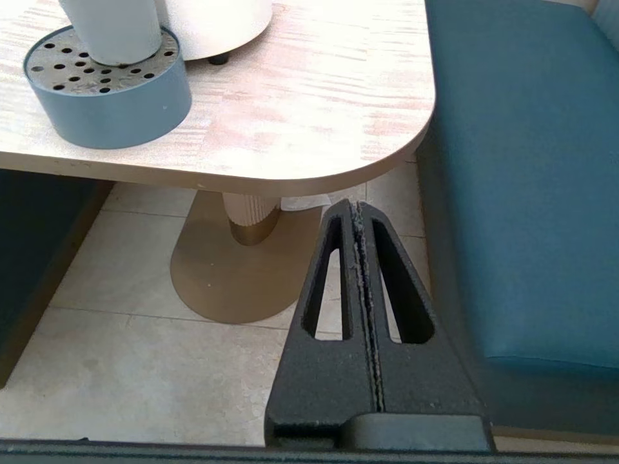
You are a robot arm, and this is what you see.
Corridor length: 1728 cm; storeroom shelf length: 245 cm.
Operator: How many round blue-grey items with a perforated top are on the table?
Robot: There is one.
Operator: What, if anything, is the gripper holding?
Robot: The gripper is not holding anything.
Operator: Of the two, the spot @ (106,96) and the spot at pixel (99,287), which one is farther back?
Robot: the spot at pixel (99,287)
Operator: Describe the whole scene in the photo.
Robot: A light, wood-patterned table with rounded corners stands on a brown pedestal over a pale tiled floor, with a teal padded bench to its right. On the table are white objects and a round blue-grey item with a perforated top. A black gripper reaches in from the bottom of the view.
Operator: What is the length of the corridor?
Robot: 1728 cm
